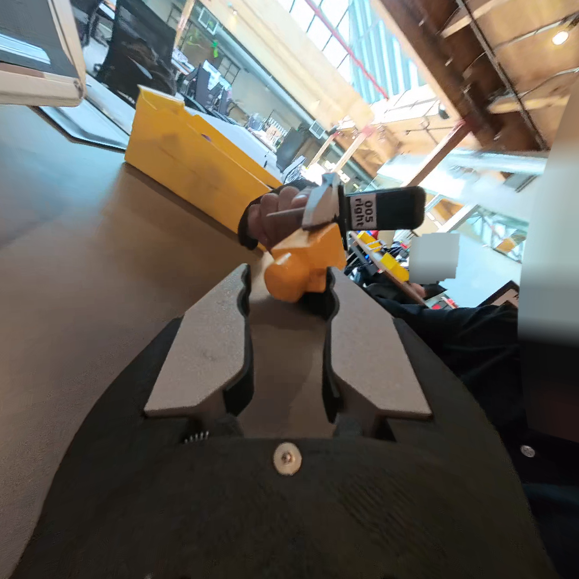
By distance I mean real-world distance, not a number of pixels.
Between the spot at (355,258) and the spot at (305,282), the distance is 125.4 inches.
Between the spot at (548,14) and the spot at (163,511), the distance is 174.9 inches.
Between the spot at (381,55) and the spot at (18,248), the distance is 263.2 inches.
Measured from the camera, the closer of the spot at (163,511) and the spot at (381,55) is the spot at (163,511).
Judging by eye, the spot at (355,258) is 125.4 inches from the camera.
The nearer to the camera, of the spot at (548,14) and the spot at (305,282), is the spot at (305,282).
